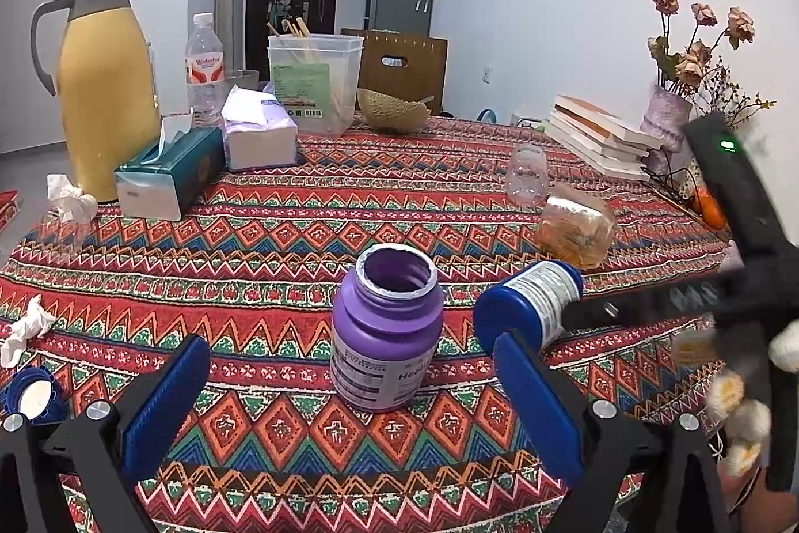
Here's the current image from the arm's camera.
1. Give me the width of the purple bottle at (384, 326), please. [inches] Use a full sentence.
In reality, the purple bottle at (384, 326) is 2.3 inches wide.
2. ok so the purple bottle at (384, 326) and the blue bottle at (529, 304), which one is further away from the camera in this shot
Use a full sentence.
Of the purple bottle at (384, 326) and the blue bottle at (529, 304), the one with the larger depth is the blue bottle.
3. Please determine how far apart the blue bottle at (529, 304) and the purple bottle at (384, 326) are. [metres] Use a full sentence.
The purple bottle at (384, 326) lies at a distance from the blue bottle at (529, 304) of about 0.108 metres.
